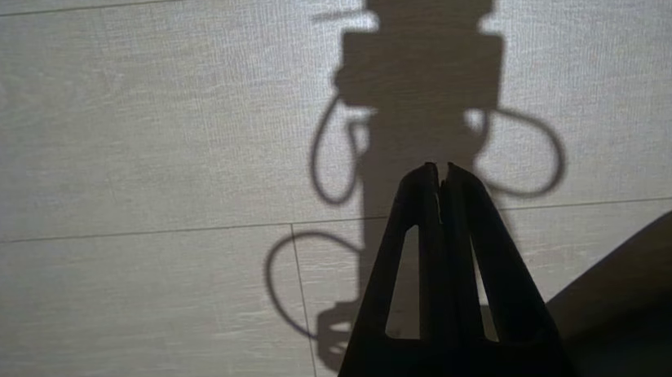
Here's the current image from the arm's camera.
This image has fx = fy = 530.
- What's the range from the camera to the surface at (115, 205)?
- 50.8cm, roughly.
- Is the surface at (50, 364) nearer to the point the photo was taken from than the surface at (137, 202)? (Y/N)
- N
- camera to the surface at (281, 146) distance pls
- That's 46.9cm.
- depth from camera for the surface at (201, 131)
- Estimated at 47.4cm.
